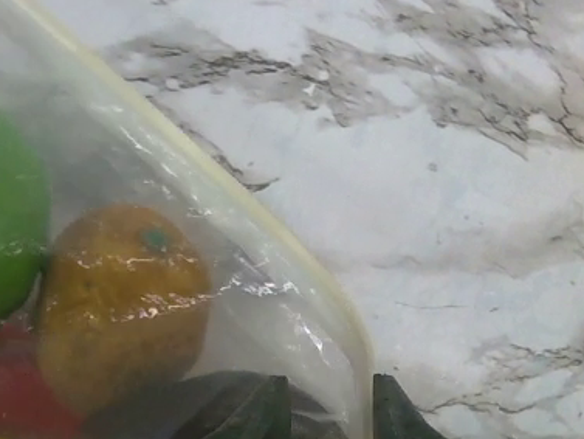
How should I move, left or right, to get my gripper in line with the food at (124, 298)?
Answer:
Should be left.
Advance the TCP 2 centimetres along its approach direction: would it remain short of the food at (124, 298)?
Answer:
yes
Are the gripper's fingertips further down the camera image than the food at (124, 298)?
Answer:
Yes.
